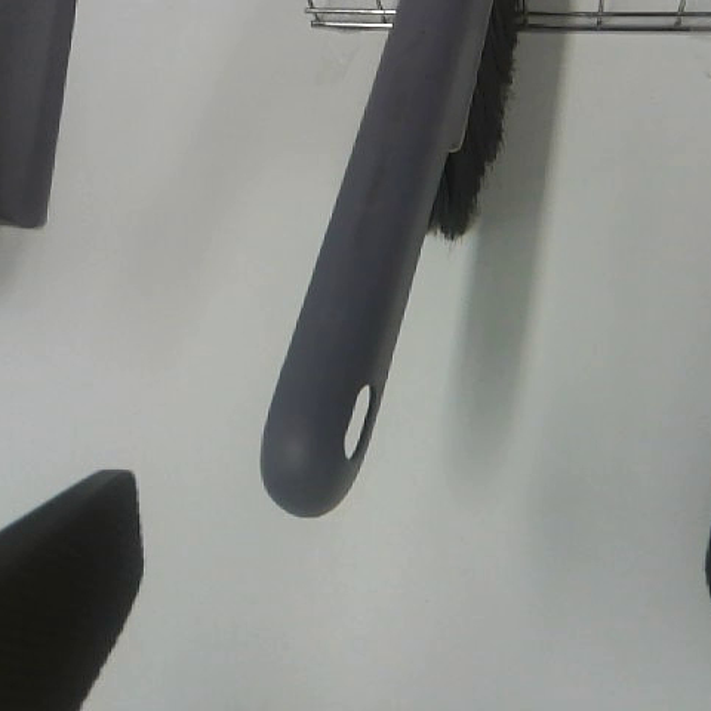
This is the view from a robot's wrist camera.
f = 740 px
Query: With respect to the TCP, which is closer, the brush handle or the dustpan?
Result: brush handle
